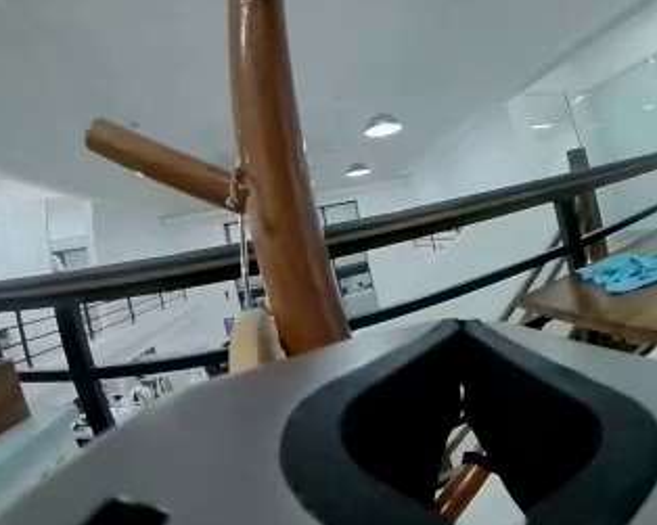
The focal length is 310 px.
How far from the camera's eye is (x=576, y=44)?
1.588m

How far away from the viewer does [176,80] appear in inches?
158.04

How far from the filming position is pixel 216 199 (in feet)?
0.515

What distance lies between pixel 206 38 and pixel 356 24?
1.799m

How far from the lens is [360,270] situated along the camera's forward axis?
8576 millimetres

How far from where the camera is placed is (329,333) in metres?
0.153

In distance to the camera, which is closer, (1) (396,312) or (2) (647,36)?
(1) (396,312)

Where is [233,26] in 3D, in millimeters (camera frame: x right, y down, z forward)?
(-60, -116, 144)

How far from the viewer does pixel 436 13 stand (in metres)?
2.774

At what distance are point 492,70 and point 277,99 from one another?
3739mm

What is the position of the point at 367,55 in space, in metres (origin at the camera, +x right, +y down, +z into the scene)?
(0.342, -2.709, 3.657)

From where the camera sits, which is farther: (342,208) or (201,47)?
(342,208)

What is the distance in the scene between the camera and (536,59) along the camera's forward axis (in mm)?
2075

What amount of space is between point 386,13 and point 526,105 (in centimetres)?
228.7

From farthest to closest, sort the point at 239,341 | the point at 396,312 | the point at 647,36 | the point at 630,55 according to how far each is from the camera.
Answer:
the point at 630,55
the point at 647,36
the point at 396,312
the point at 239,341

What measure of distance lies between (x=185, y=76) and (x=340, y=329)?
4.937 metres

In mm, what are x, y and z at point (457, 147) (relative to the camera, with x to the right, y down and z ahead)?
(2113, -1921, 4826)

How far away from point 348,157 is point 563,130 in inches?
180.08

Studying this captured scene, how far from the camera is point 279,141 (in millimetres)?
145

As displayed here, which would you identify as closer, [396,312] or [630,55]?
[396,312]

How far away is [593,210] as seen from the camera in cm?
221.3

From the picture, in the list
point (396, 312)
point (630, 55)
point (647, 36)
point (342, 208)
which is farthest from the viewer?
point (342, 208)

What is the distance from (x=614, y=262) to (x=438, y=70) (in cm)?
417.5
